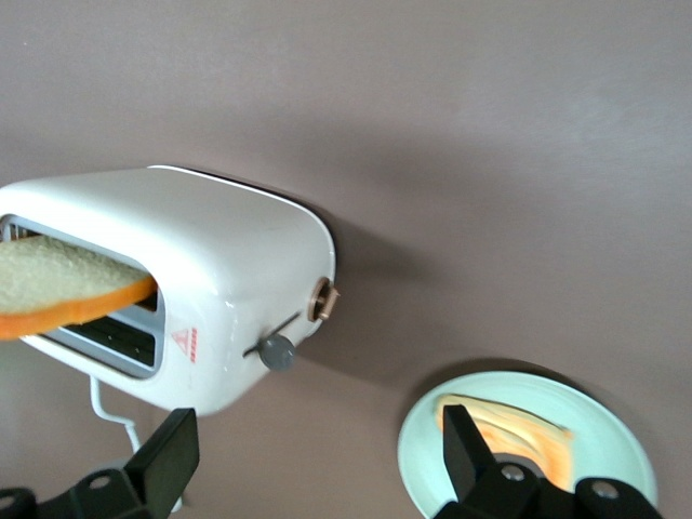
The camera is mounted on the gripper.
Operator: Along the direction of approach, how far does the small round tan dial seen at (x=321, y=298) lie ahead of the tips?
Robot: 0.196 m
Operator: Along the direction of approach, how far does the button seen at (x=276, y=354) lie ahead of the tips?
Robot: 0.101 m
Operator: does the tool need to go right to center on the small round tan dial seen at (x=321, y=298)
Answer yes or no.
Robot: no
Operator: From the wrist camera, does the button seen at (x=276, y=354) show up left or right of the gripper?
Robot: left
